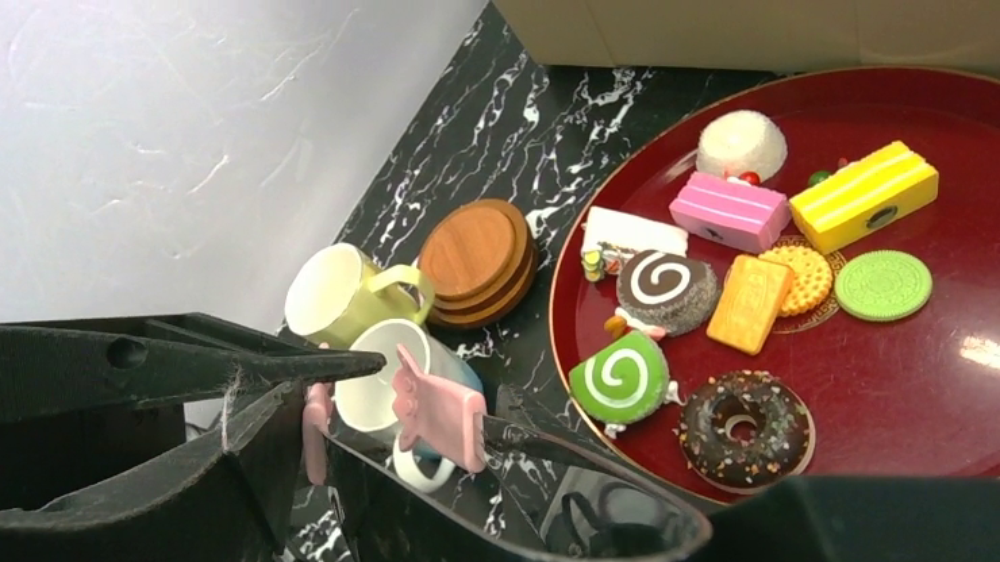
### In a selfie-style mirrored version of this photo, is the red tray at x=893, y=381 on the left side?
yes

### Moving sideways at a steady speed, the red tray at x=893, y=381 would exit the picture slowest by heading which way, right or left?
left

